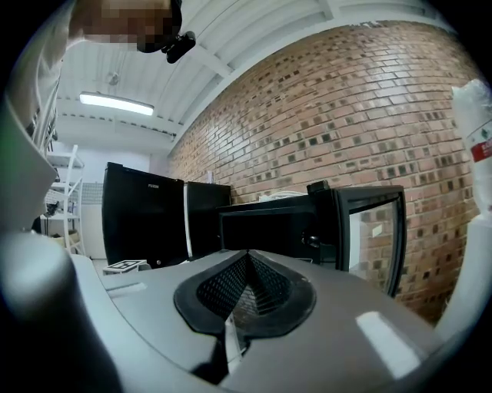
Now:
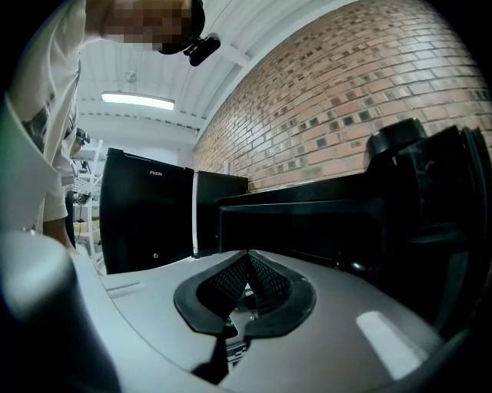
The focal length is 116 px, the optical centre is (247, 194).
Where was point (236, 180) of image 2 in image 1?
[221, 189]
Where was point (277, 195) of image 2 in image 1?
[267, 204]
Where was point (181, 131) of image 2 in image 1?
[157, 136]
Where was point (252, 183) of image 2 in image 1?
[234, 190]
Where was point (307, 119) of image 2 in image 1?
[281, 138]
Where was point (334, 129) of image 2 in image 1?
[302, 147]
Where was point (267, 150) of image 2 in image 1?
[246, 162]
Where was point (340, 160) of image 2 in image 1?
[306, 172]
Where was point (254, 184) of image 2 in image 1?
[236, 191]
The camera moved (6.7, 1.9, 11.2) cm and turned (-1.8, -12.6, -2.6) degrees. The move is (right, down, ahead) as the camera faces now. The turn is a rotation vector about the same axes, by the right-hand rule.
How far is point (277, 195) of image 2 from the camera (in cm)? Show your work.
In image 1: (267, 204)
Lens distortion: small
Corrected for the turn = (267, 204) rotated by (1.8, 12.6, 2.6) degrees = (294, 202)
Parallax in x = 294 - 277 = 17 px
Pixels from centre = 294 - 247 = 47 px
Depth = (focal length * move right - pixels from centre * move ahead) / parallax = (116 * 6.7 - 47 * 11.2) / 17 = (777.2 - 526.4) / 17 = 250.8 / 17 = 14.8 cm
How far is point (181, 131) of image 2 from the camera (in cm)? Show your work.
In image 1: (157, 136)
Lens distortion: too large to triangulate
Estimated depth: about 246.3 cm
